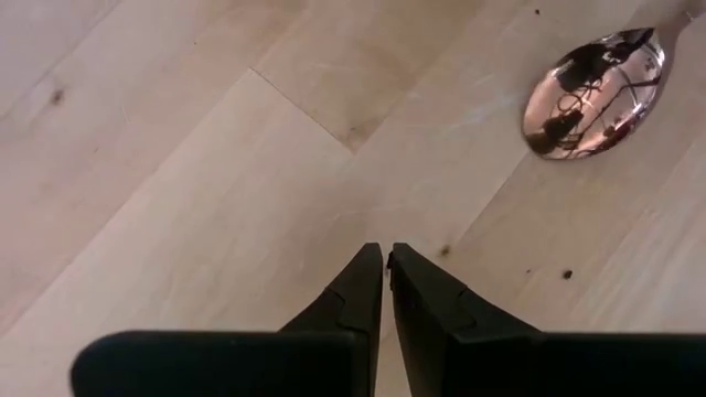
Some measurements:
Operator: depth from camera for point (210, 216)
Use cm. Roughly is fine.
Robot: 12 cm or so.
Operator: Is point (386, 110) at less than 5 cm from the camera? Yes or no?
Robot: no
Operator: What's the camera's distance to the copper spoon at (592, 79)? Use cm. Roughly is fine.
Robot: Looks like 12 cm.
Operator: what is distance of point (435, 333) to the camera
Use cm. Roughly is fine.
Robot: The camera is 7 cm from point (435, 333).
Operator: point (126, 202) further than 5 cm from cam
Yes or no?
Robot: yes
